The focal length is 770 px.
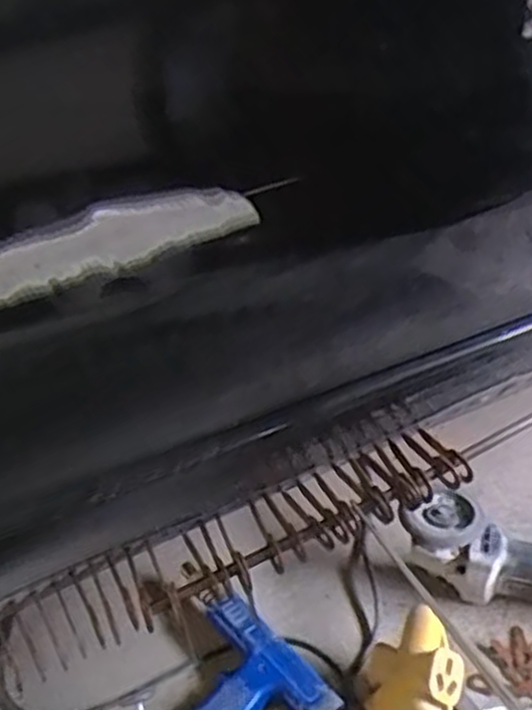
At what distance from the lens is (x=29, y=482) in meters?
0.380

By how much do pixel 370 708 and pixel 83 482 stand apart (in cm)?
43.3

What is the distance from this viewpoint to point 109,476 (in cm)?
40.8

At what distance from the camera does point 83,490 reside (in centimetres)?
40.3

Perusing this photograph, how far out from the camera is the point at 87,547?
1.428ft

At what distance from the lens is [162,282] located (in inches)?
13.87

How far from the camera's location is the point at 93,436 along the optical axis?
384 millimetres

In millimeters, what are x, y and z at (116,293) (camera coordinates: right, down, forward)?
(-67, -28, 344)

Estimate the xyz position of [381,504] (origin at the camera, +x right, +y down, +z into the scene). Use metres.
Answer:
(0.074, 0.096, 0.498)

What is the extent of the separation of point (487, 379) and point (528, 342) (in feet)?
0.127

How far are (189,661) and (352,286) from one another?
518 millimetres

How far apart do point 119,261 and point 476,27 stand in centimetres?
22.4

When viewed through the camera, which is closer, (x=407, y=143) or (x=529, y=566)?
(x=407, y=143)

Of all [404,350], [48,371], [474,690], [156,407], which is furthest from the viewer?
[474,690]

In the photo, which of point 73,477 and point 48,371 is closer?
point 48,371

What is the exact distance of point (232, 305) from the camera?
0.375 meters

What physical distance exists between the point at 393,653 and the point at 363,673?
6.5 cm

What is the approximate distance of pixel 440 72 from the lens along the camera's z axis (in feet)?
1.309

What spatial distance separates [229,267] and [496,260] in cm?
18.2

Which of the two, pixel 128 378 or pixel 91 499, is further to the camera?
pixel 91 499

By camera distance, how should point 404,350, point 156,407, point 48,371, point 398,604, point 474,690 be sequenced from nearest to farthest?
1. point 48,371
2. point 156,407
3. point 404,350
4. point 474,690
5. point 398,604

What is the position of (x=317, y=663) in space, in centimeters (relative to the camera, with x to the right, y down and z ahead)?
(5.1, 30.9, 77.5)

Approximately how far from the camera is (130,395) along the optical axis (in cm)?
37.9
